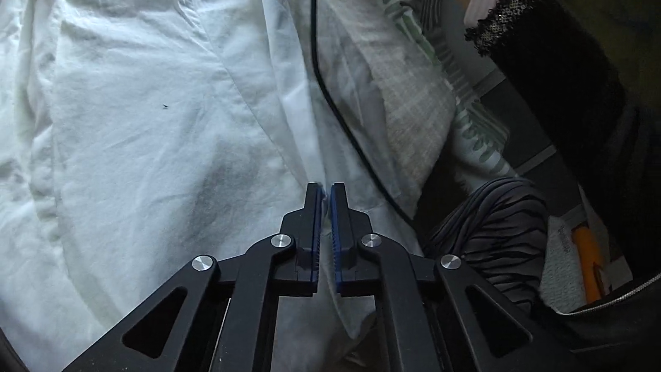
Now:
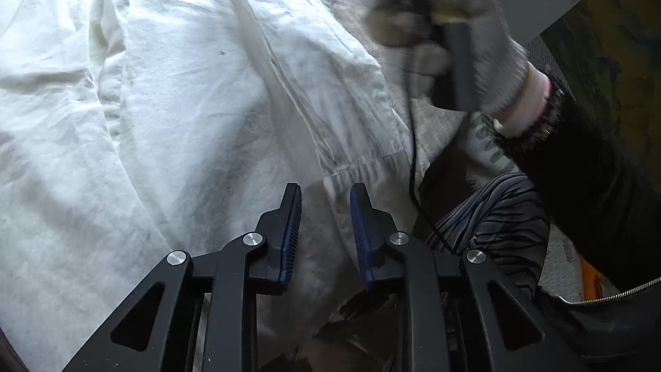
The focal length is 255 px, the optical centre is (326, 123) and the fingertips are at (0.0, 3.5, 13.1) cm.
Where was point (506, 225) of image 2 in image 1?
[498, 241]
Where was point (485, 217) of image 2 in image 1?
[474, 232]
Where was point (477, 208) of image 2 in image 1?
[465, 221]
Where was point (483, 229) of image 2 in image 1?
[473, 246]
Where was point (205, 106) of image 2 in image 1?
[147, 189]
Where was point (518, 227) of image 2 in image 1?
[512, 242]
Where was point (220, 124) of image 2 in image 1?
[167, 213]
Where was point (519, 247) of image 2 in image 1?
[514, 263]
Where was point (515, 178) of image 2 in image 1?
[506, 186]
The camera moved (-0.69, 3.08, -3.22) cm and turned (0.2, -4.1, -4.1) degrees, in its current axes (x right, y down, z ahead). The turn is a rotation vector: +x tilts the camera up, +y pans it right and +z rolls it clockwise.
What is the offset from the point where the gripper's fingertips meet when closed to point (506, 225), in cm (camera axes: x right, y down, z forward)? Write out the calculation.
Match in image 1: (498, 241)
Lens distortion: too large to triangulate
Depth ≈ 21.3 cm
Right of the camera ≈ 19.9 cm
Down from the camera ≈ 11.4 cm
Offset = (right, down, depth) − fingertips = (19.9, 11.4, 21.3) − (0.0, 3.5, 13.1) = (19.9, 7.9, 8.2) cm
Between the fingers? no
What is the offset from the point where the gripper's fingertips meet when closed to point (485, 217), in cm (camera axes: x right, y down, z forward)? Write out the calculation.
Match in image 1: (474, 232)
Lens distortion: too large to triangulate
Depth ≈ 24.3 cm
Right of the camera ≈ 18.7 cm
Down from the camera ≈ 11.1 cm
Offset = (right, down, depth) − fingertips = (18.7, 11.1, 24.3) − (0.0, 3.5, 13.1) = (18.7, 7.6, 11.2) cm
Between the fingers? no
